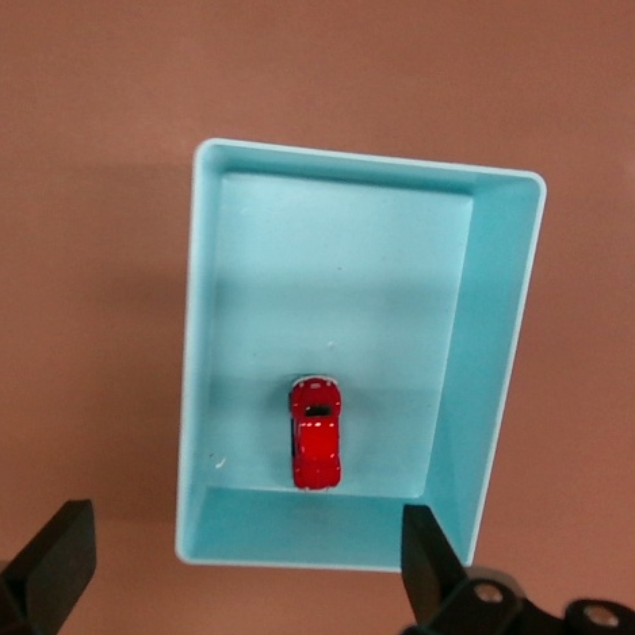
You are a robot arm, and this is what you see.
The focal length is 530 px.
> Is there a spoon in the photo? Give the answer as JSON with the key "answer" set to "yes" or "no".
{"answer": "no"}
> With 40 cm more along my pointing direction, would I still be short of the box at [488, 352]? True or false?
False
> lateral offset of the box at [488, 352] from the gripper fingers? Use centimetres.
Right: 17.3 cm
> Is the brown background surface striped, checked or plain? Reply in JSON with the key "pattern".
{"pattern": "plain"}
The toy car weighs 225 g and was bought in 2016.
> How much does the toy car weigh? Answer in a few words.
225 g
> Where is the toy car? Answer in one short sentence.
The toy car is inside the light blue container.
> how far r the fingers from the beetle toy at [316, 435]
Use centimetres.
30.1 cm
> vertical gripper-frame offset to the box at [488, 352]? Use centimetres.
Up: 1.0 cm
